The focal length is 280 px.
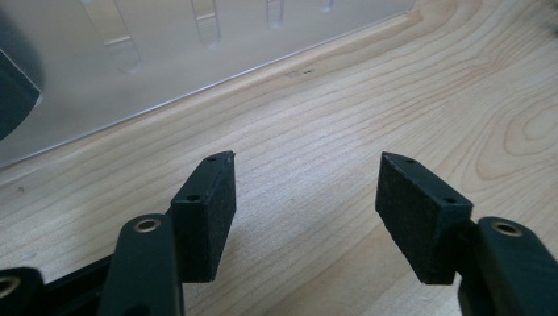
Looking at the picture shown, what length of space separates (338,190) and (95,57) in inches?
4.62

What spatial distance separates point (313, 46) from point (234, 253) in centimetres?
14.4

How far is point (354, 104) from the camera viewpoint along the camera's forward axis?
0.552ft

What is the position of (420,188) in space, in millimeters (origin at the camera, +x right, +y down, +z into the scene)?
(37, 8, 74)

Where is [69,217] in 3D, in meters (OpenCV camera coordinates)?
(-0.085, 0.024, 0.114)

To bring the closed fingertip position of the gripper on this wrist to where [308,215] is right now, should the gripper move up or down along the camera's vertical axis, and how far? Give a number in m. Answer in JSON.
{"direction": "down", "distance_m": 0.019}

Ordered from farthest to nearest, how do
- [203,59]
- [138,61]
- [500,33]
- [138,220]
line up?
[500,33] > [203,59] > [138,61] > [138,220]

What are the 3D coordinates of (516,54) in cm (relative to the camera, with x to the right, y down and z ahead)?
(18.5, -8.2, 22.0)

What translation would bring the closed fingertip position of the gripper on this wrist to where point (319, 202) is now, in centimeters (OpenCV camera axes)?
(0.9, 1.4, 1.8)

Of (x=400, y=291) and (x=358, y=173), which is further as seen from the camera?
(x=358, y=173)

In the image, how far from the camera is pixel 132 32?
112 mm

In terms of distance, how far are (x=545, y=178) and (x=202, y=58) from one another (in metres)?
0.194

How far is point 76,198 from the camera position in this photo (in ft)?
0.389

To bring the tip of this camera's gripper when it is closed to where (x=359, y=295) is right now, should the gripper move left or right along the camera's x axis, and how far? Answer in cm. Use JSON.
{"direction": "right", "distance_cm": 2.2}

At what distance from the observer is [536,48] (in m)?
0.229

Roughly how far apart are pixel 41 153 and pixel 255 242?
106mm

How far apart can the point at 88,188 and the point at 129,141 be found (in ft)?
0.092

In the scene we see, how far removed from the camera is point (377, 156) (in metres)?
0.149

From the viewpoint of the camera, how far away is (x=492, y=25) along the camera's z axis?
24.2 centimetres

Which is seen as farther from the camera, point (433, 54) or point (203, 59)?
point (433, 54)

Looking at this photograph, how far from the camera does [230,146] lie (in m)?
0.142

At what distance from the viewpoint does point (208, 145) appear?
0.141 metres

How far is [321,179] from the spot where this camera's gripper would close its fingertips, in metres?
0.028

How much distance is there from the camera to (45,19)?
93 millimetres

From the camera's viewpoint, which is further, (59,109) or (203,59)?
(203,59)

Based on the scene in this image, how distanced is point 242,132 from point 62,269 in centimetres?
9.3

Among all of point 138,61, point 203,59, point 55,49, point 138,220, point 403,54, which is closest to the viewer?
point 138,220
